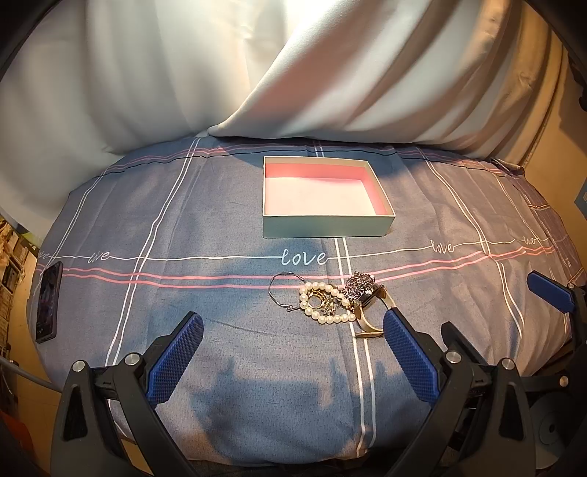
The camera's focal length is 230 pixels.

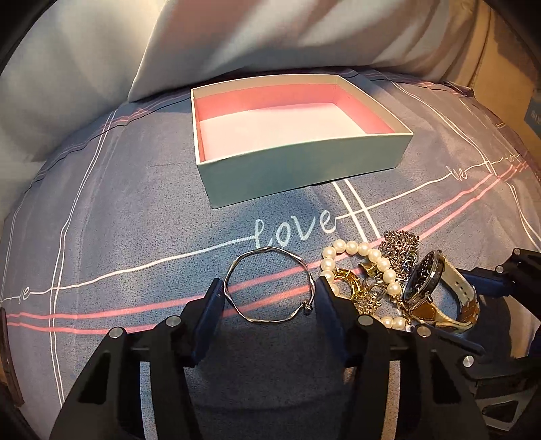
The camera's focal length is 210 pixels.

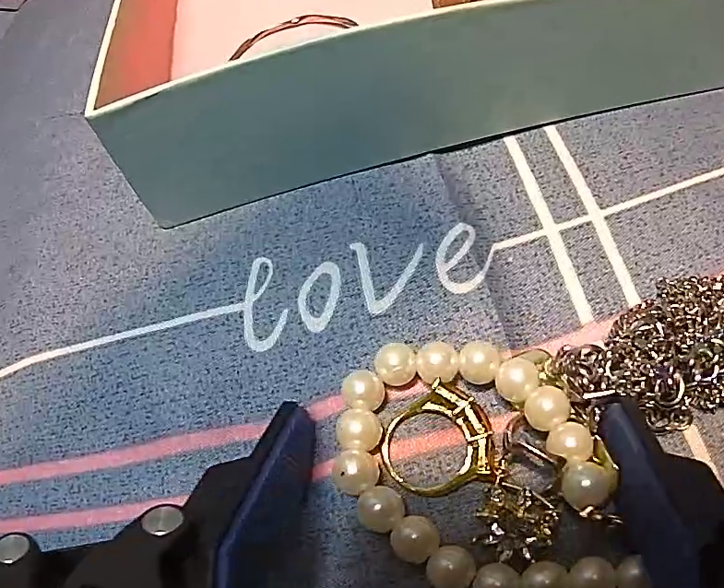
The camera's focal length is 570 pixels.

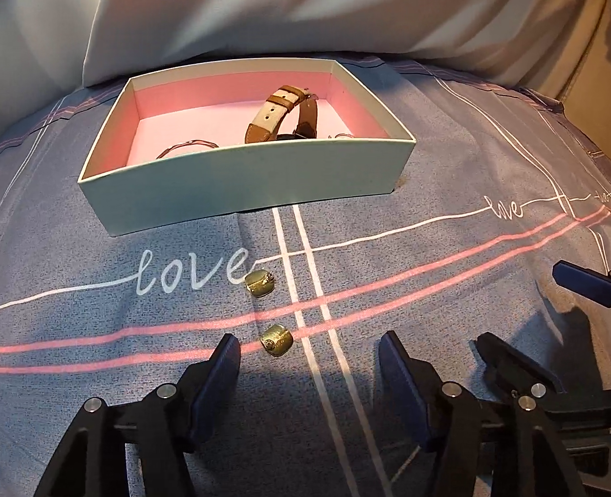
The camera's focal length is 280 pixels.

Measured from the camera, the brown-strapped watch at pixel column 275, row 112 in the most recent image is 15.0 centimetres away.
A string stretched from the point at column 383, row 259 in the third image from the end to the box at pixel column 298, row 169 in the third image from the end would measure 9.2 centimetres.
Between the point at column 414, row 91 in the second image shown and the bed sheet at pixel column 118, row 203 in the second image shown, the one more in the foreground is the bed sheet at pixel column 118, row 203 in the second image shown.
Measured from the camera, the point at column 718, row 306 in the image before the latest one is 12.0 centimetres away.
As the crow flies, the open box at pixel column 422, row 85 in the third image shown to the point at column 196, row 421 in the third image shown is 10.1 centimetres.
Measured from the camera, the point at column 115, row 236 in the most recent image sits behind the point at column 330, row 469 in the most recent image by 5.5 centimetres.
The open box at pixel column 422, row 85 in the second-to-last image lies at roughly 13.9 centimetres from the camera.
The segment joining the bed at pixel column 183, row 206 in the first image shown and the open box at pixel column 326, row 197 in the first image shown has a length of 26.2 centimetres.
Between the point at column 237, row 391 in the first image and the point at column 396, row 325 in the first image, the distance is 18.6 centimetres.
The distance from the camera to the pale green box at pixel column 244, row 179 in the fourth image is 14.5 centimetres.
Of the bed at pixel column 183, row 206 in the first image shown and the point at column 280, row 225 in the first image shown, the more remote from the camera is the bed at pixel column 183, row 206 in the first image shown.
